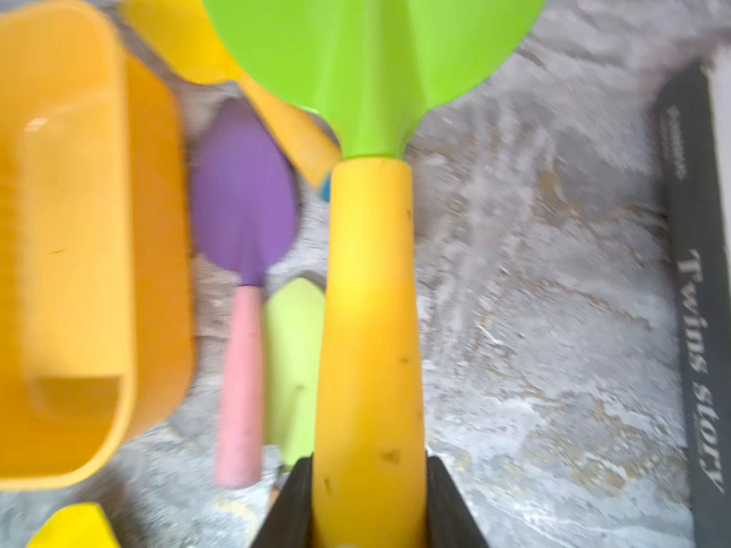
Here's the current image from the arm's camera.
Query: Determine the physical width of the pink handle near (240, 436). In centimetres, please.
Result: Best guess: 2.2cm.
